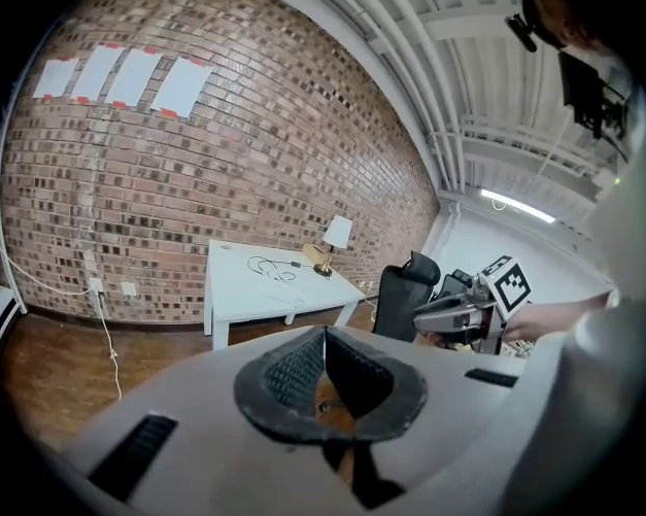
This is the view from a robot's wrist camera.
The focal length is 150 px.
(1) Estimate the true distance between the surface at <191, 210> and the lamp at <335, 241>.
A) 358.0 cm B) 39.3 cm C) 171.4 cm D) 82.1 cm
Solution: D)
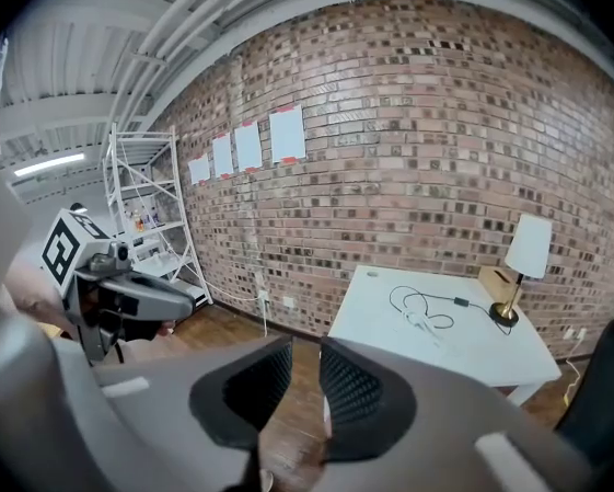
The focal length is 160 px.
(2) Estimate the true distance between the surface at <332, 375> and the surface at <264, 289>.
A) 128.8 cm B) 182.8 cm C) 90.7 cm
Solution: A)
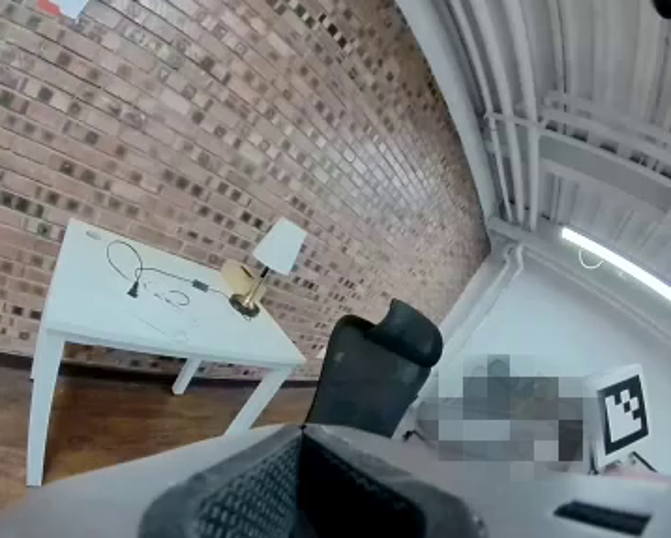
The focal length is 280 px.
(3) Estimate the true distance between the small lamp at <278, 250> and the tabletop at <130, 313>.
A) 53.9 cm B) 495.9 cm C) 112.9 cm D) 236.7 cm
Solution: A)
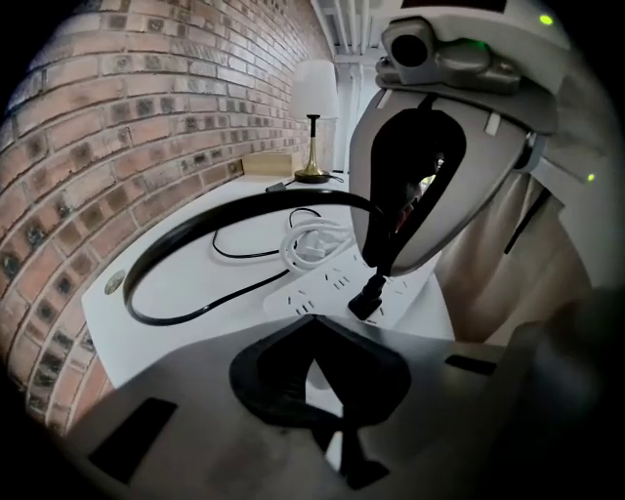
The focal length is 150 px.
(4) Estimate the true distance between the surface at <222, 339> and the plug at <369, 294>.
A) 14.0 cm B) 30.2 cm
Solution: A)
